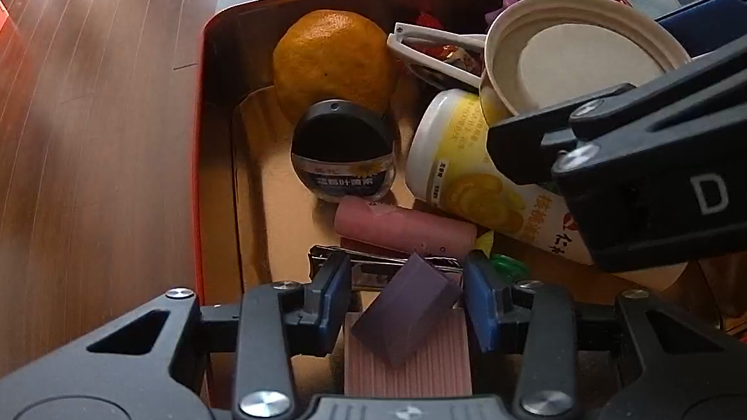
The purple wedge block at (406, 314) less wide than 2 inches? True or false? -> true
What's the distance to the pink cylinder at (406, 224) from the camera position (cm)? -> The pink cylinder at (406, 224) sits about 17.3 centimeters away.
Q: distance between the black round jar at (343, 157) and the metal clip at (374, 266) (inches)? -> ~1.6 inches
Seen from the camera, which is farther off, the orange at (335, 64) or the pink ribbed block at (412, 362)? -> The orange is further.
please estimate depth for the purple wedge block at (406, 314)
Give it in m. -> Estimated at 0.152 meters.
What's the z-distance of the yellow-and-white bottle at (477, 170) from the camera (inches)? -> Depth: 6.3 inches.
